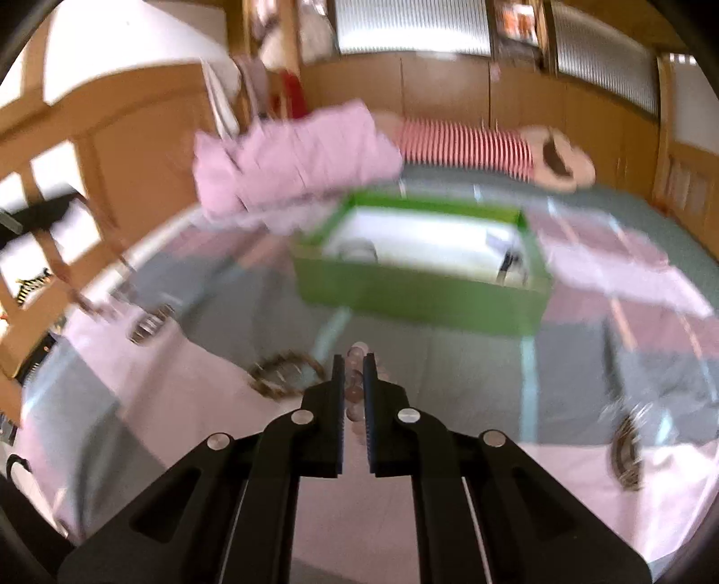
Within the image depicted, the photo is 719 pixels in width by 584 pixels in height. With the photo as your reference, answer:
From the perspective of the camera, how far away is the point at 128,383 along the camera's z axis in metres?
0.225

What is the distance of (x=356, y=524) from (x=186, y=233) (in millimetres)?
640

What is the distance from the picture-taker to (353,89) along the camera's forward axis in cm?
99.1

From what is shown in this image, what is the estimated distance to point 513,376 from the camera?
222 mm

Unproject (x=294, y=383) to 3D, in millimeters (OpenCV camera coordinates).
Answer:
(-56, 82, 238)

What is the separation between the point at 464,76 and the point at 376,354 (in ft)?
3.961

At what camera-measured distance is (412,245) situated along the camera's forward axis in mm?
413

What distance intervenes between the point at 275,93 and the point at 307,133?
1.658 feet

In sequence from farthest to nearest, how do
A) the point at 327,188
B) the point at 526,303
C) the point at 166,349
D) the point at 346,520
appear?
1. the point at 327,188
2. the point at 166,349
3. the point at 526,303
4. the point at 346,520

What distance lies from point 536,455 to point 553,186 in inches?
34.36

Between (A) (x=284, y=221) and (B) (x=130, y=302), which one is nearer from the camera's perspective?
(B) (x=130, y=302)

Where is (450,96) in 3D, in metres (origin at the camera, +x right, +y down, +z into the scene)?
(0.404, -0.831, 0.909)

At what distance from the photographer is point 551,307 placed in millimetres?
279

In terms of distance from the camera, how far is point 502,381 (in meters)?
0.219

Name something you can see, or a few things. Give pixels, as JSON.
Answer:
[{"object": "pale bead bracelet", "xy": [355, 391]}]

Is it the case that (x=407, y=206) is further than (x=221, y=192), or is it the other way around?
(x=221, y=192)

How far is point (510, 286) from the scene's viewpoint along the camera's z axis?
8.73 inches

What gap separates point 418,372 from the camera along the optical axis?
9.43 inches
